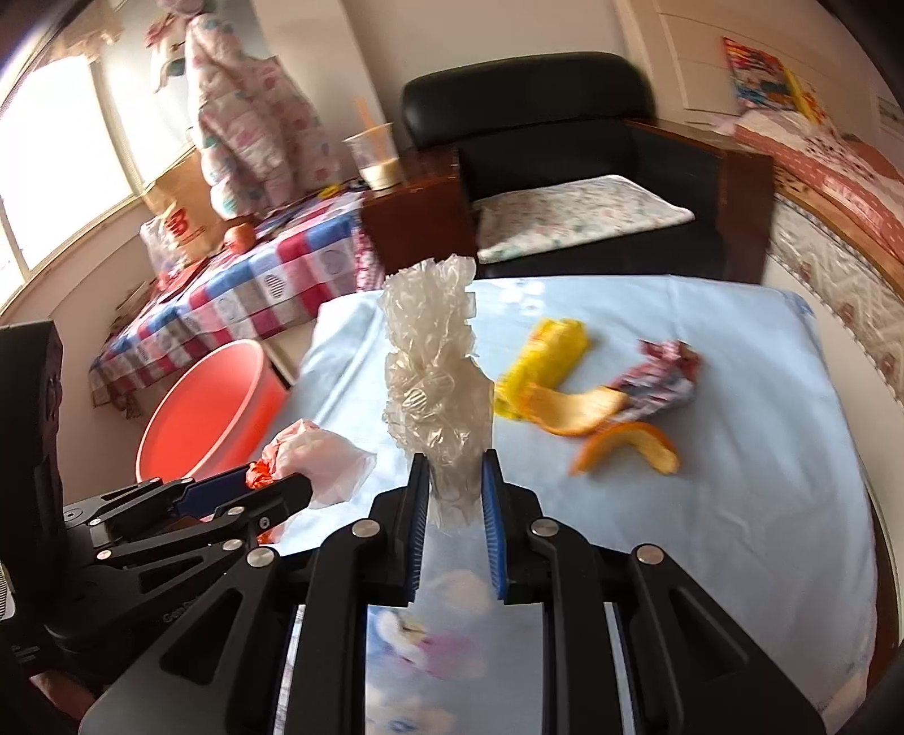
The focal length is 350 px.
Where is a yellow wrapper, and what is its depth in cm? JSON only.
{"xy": [553, 348], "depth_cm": 25.0}
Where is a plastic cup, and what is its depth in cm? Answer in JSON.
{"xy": [374, 154], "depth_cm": 54.2}
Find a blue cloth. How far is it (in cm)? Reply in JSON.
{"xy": [434, 667], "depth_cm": 13.7}
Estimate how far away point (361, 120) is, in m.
0.91
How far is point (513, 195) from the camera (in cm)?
80.0
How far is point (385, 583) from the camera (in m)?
0.06
